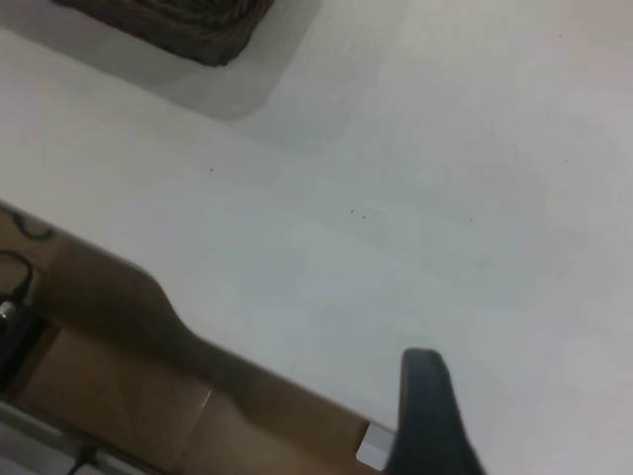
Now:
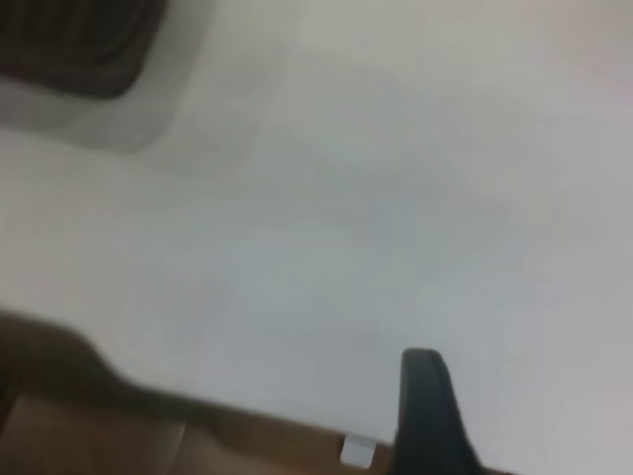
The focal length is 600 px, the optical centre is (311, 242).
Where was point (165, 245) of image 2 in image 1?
[241, 212]
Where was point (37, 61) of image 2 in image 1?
[161, 18]
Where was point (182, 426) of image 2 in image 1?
[210, 388]
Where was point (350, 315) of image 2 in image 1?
[404, 311]
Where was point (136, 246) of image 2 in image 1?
[215, 208]
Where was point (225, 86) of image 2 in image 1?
[324, 70]
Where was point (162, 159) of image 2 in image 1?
[253, 130]
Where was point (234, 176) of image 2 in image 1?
[317, 158]
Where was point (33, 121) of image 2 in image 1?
[141, 73]
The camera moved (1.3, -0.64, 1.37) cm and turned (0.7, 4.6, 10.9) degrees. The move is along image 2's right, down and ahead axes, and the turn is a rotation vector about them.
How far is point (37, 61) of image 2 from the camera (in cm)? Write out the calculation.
In image 1: (161, 18)
Lens distortion: small
Corrected for the turn = (161, 18) rotated by (-0.7, -4.6, -10.9) degrees = (69, 58)
Parallax in x = 69 − 37 = 32 px
Pixels from centre = 69 − 311 = -242 px
Depth = (focal length × move right − pixels from centre × move ahead) ÷ parallax = (600 × 1.3 − (-242) × 1.37) ÷ 32 = (780 − (-331.54)) ÷ 32 = 1111.54 ÷ 32 = 34.7 cm
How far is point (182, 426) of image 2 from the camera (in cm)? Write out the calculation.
In image 1: (210, 388)
Lens distortion: small
Corrected for the turn = (210, 388) rotated by (-0.7, -4.6, -10.9) degrees = (190, 419)
Parallax in x = 190 − 182 = 8 px, too small to triangulate
Estimated depth ≈ 125.3 cm
